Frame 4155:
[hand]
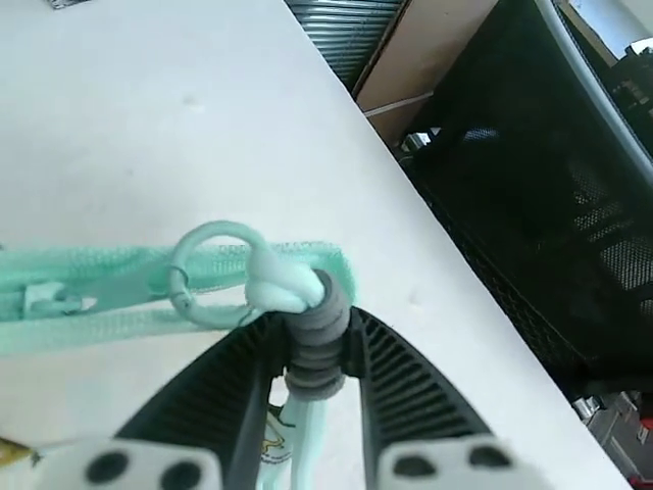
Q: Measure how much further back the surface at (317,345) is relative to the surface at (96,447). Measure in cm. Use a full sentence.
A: Taking the surface at (96,447) as the reference, the surface at (317,345) is farther away by 5 cm.
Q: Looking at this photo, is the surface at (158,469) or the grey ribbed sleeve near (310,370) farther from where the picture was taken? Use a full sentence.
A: Out of the surface at (158,469) and the grey ribbed sleeve near (310,370), the one further from the camera is the grey ribbed sleeve near (310,370).
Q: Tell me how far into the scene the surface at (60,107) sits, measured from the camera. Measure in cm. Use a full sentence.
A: The surface at (60,107) has a depth from the camera of 34 cm.
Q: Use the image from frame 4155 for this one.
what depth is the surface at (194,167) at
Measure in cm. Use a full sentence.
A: From the lens, the surface at (194,167) is about 38 cm away.
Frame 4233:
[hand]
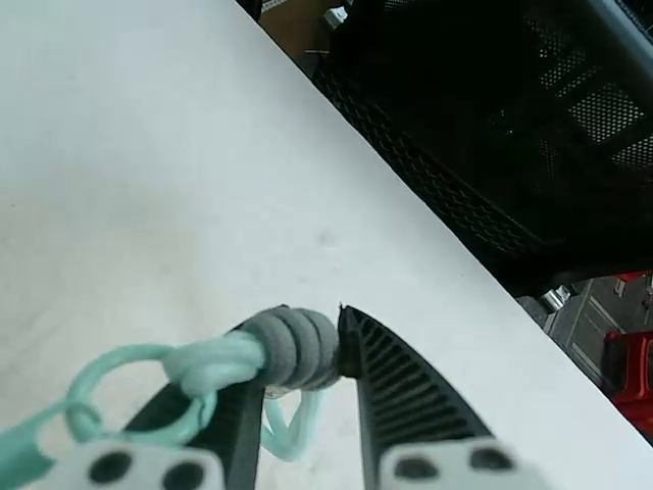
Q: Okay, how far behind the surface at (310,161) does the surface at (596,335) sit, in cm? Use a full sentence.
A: The range offset of the surface at (596,335) beyond the surface at (310,161) is 112 cm.
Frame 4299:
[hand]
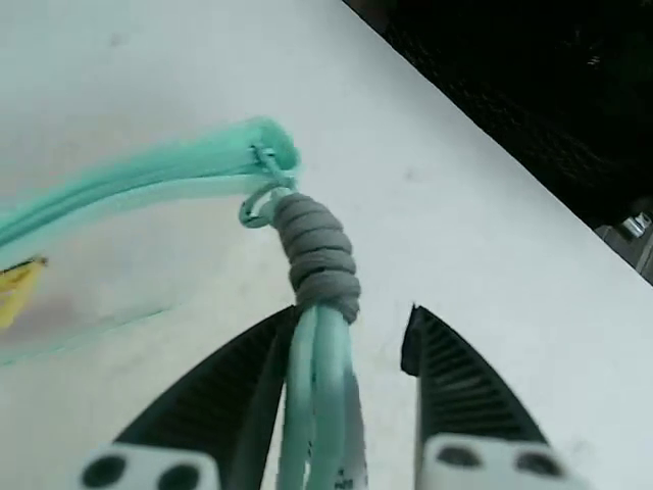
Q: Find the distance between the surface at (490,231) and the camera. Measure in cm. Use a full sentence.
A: From the lens, the surface at (490,231) is about 42 cm away.
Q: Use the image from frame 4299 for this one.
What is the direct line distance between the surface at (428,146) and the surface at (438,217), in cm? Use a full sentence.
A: Between the surface at (428,146) and the surface at (438,217), the distance is 7 cm.
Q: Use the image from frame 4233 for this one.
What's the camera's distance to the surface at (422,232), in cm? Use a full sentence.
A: The estimated depth of the surface at (422,232) from the camera is 37 cm.
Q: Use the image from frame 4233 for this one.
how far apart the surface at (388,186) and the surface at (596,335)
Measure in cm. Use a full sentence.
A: A string stretched from the surface at (388,186) to the surface at (596,335) would measure 139 cm.
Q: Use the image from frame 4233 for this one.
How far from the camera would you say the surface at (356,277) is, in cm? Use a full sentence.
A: The camera depth at the surface at (356,277) is 33 cm.
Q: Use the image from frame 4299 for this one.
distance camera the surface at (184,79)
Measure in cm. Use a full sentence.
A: In camera coordinates, the surface at (184,79) has a depth of 39 cm.
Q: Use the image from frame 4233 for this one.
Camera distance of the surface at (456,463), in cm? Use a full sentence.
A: From the lens, the surface at (456,463) is about 8 cm away.
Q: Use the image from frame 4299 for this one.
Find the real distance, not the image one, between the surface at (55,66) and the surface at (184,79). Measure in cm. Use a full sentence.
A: Taking depth into account, the surface at (55,66) and the surface at (184,79) are 10 cm apart.
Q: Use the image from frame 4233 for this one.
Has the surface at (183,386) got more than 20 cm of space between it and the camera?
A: No
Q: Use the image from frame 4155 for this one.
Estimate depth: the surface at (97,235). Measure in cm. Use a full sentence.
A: The camera depth at the surface at (97,235) is 32 cm.
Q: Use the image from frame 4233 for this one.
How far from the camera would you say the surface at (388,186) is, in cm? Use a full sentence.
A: The distance between the camera and the surface at (388,186) comes out to 37 cm.
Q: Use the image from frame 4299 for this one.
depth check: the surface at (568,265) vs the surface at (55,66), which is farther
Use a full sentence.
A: Comparing the surface at (55,66) and the surface at (568,265), the more distant object is the surface at (568,265).
